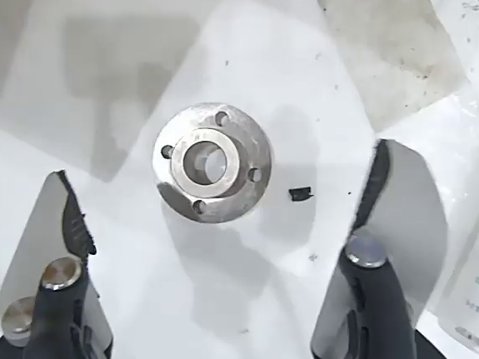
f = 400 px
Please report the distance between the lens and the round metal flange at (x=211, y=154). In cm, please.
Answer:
18.7 cm from the camera.
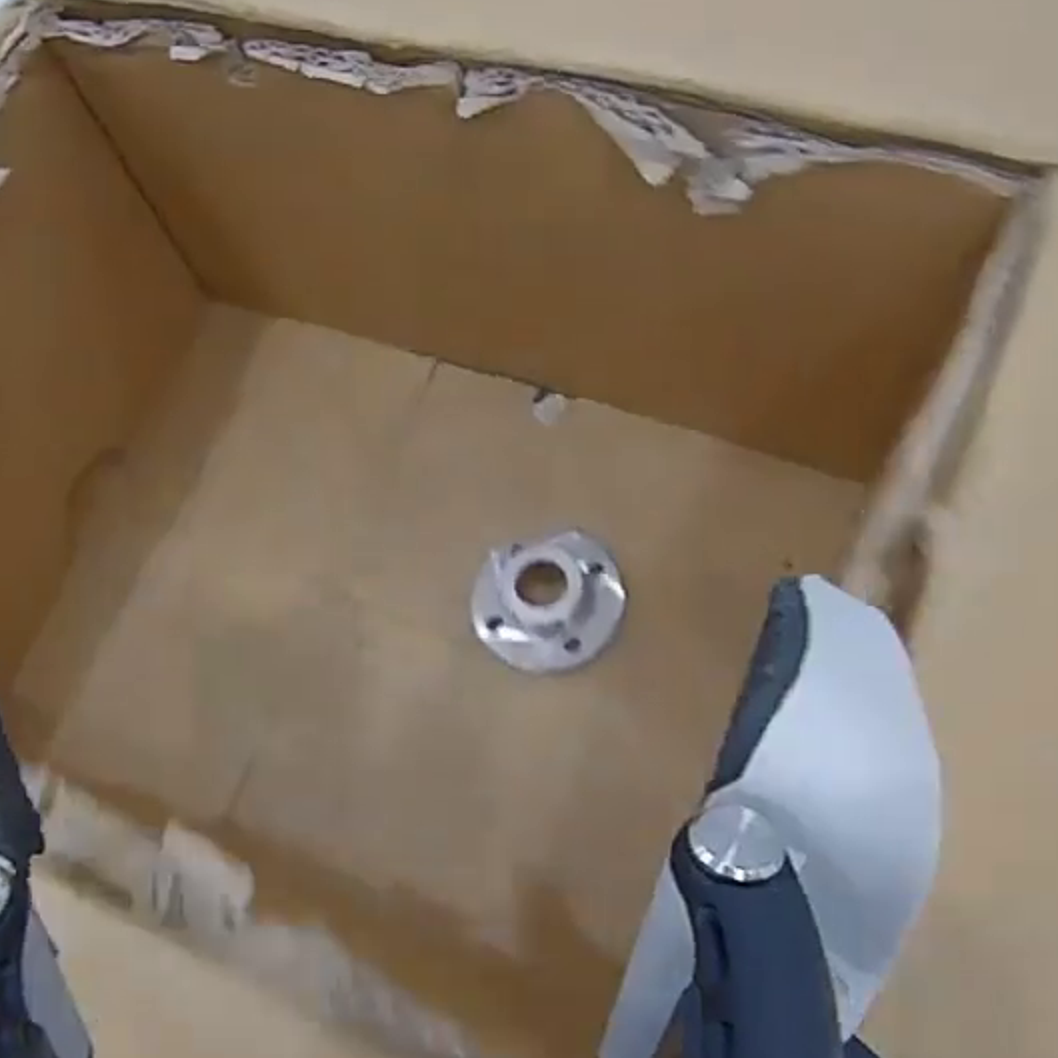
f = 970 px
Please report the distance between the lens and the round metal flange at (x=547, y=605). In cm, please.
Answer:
36.0 cm from the camera.
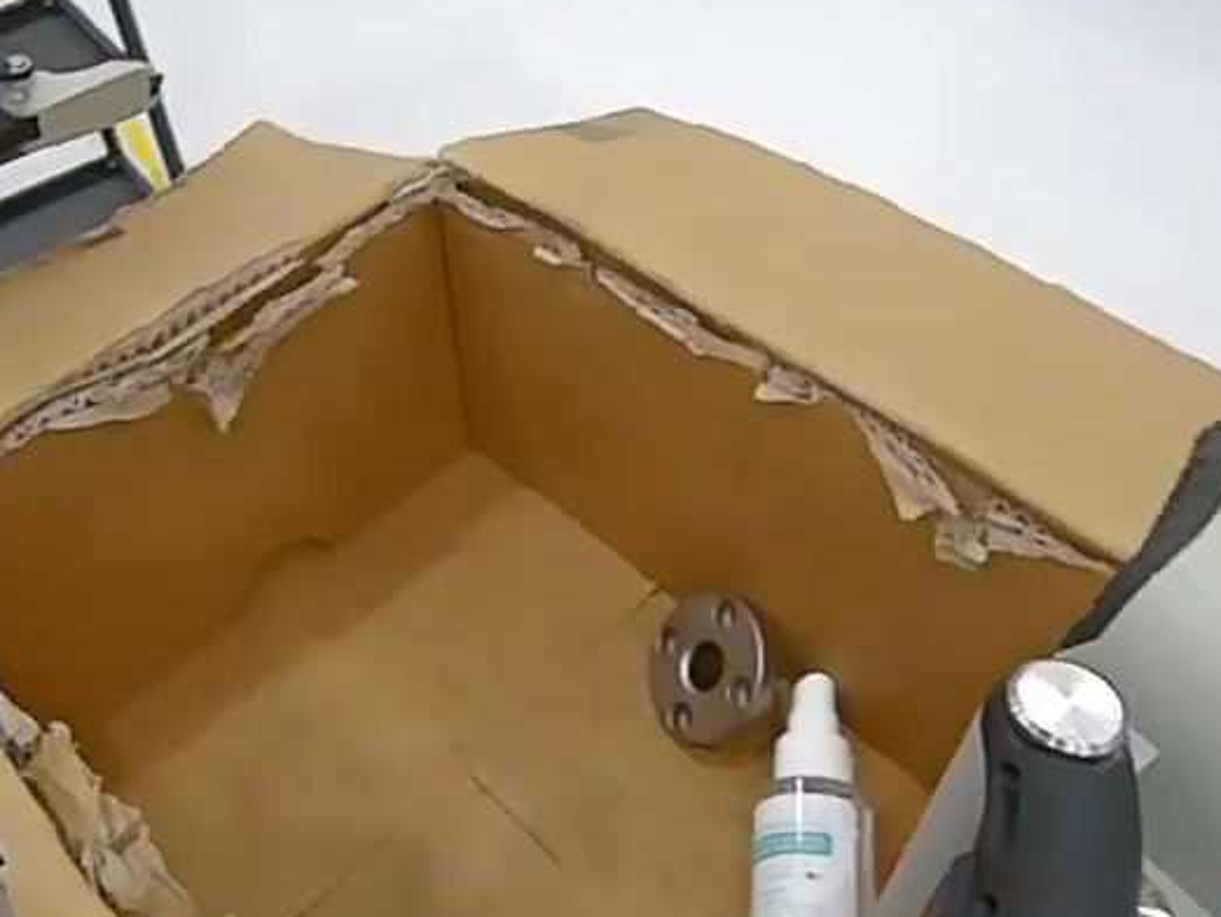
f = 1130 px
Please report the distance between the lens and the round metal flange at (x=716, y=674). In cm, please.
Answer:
42.5 cm from the camera.
